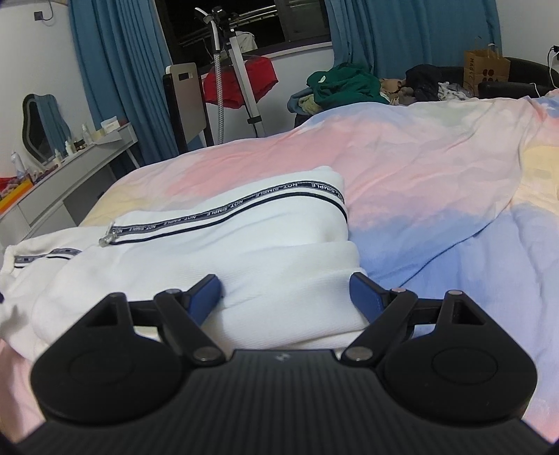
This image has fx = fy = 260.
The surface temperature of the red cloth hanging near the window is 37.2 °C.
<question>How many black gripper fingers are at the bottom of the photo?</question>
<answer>Two</answer>
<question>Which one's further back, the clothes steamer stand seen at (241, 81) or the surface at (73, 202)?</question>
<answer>the surface at (73, 202)</answer>
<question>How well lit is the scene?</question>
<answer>Bright and evenly lit</answer>
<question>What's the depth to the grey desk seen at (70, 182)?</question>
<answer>43.2 inches</answer>
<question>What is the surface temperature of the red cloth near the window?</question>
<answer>The red cloth's surface temperature is 37.2 °C.</answer>
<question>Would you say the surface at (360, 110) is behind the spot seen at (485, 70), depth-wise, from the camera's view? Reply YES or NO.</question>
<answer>NO</answer>
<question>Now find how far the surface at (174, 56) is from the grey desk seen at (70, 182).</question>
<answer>47.7 inches</answer>
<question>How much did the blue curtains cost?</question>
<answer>I can't tell the price of the curtains from the photo.</answer>
